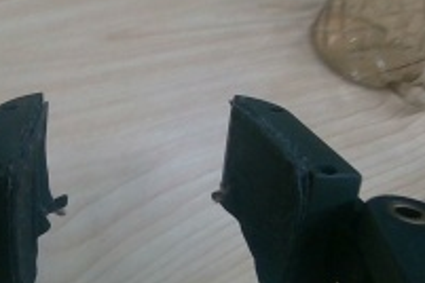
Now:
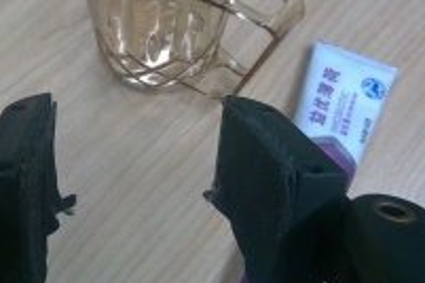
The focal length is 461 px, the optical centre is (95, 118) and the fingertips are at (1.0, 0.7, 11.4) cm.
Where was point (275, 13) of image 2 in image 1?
out of view
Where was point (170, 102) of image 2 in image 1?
[364, 95]
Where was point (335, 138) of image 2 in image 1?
out of view
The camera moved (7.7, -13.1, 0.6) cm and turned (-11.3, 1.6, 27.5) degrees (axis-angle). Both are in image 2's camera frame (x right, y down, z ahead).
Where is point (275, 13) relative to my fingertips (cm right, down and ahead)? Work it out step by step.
Match in image 1: out of view, so can't triangulate
Estimated depth ≈ 18.4 cm
Right of the camera = (x - centre x) · depth / focal length = (275 - 95) · 18.4 / 461 = 7.2 cm
Down from the camera = (y - centre y) · depth / focal length = (13 - 118) · 18.4 / 461 = -4.2 cm
From the fingertips = (right, down, depth) - fingertips = (7.2, -4.2, 18.4) - (1.0, 0.7, 11.4) = (6.2, -4.9, 7.0) cm
Between the fingers? no
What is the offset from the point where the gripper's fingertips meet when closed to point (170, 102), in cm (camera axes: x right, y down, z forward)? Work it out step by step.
Match in image 1: (364, 95)
Lens distortion: small
Corrected for the turn = (364, 95) rotated by (11.3, -1.6, -27.5) degrees = (298, -120)
Parallax in y = -120 - 102 = -222 px
Pixels from centre = -120 - 118 = -238 px
Depth = (focal length · move down - pixels from centre · move ahead) / parallax = (461 · (-13.1) - (-238) · 0.6) / (-222) = (-6039.1 - (-142.8)) / (-222) = -5896.3 / (-222) = 26.6 cm
Right of the camera = (x - centre x) · depth / focal length = (170 - 95) · 26.6 / 461 = 4.3 cm
Down from the camera = (y - centre y) · depth / focal length = (102 - 118) · 26.6 / 461 = -0.9 cm
From the fingertips = (right, down, depth) - fingertips = (4.3, -0.9, 26.6) - (1.0, 0.7, 11.4) = (3.3, -1.6, 15.2) cm
Between the fingers? no
